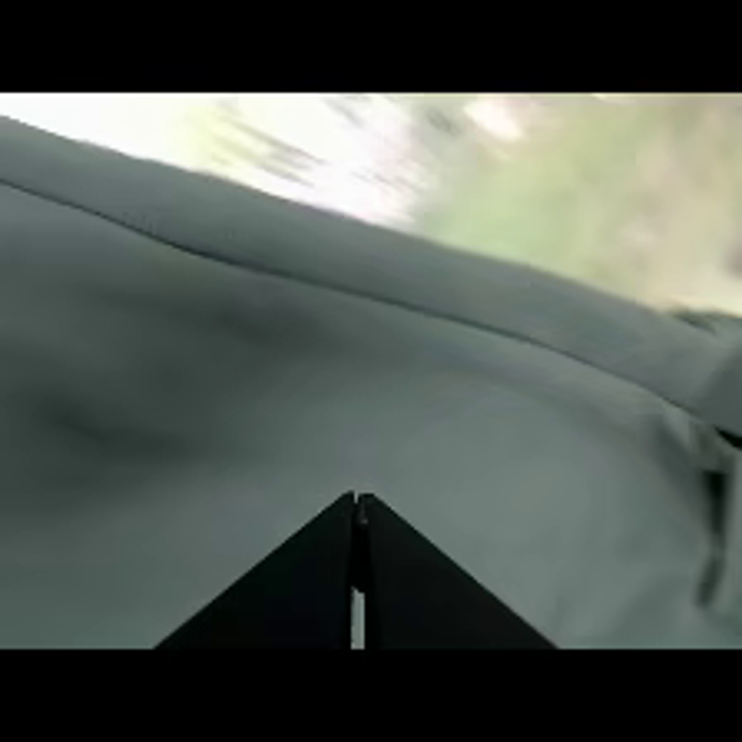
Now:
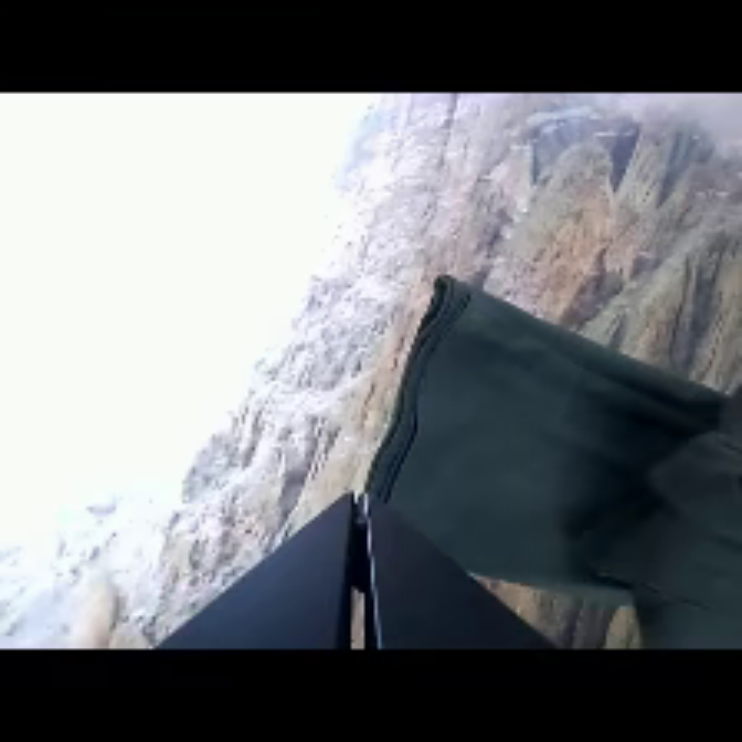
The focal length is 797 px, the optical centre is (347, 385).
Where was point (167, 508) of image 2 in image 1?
out of view
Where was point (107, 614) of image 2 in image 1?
out of view
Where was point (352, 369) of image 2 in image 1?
out of view
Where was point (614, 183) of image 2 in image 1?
out of view
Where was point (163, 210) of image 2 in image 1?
out of view
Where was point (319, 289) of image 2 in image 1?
out of view
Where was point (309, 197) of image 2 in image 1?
out of view
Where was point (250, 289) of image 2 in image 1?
out of view
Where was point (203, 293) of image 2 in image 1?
out of view
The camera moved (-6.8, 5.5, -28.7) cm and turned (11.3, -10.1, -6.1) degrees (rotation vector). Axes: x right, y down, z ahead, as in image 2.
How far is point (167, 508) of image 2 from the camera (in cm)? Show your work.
Match in image 1: out of view, so can't triangulate
Estimated depth: about 45.2 cm
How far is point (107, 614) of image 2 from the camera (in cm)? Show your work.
Match in image 1: out of view, so can't triangulate
Estimated depth: about 44.7 cm
